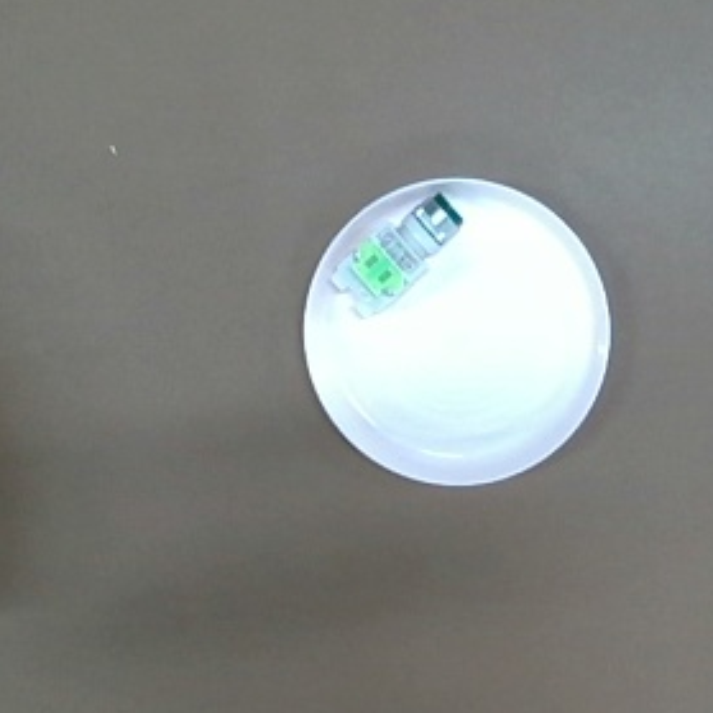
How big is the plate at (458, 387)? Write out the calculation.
Physical span ≈ 18.4 cm
Opposite edges: (457, 180), (457, 484)
Apparent span = 484 − 180 = 304 px
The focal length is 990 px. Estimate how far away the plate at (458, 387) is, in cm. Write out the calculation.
Depth = focal length × physical span ÷ apparent span = 990 × 18.4 ÷ 304 = 59.9 cm
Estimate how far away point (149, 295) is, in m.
0.616
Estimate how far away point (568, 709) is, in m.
0.652
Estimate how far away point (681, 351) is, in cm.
61.1
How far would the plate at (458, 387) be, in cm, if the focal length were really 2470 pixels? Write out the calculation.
Depth = focal length × physical span ÷ apparent span = 2470 × 18.4 ÷ 304 = 149.5 cm
